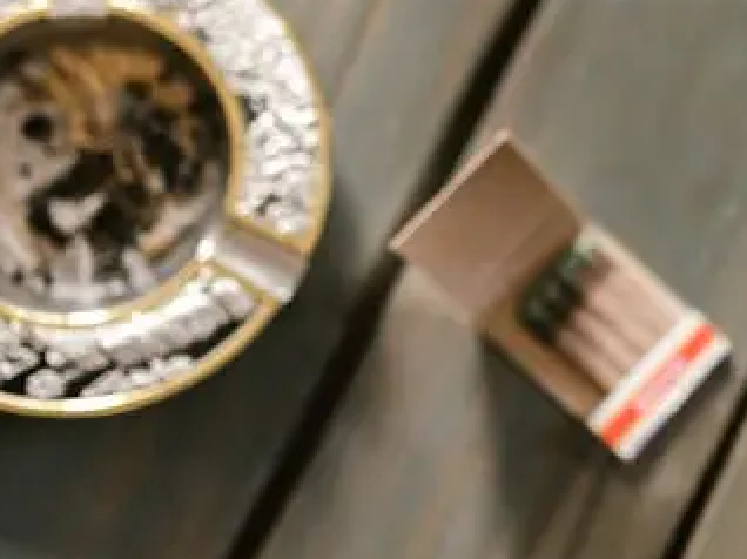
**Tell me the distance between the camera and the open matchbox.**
74.9 centimetres

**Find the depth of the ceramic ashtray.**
74.9 centimetres

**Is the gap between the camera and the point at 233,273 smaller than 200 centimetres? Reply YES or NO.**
YES

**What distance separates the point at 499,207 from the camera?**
72.0 centimetres

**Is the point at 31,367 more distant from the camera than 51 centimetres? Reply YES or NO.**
YES

